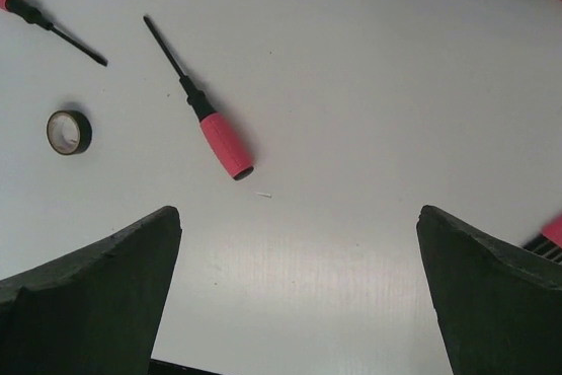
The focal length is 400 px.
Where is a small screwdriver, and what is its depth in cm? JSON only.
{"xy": [226, 145], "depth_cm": 31.0}
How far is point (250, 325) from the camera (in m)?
0.352
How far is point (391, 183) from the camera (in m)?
0.297
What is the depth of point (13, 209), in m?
0.412
